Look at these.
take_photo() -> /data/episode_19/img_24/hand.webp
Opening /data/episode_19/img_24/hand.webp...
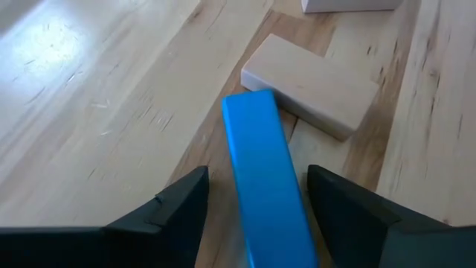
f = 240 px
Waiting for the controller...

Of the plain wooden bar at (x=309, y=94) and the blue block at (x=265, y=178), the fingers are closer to the blue block.
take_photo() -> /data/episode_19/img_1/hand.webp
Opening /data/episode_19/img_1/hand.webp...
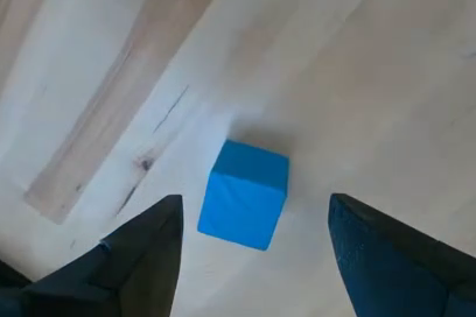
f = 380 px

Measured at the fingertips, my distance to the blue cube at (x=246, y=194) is 1.3 inches.
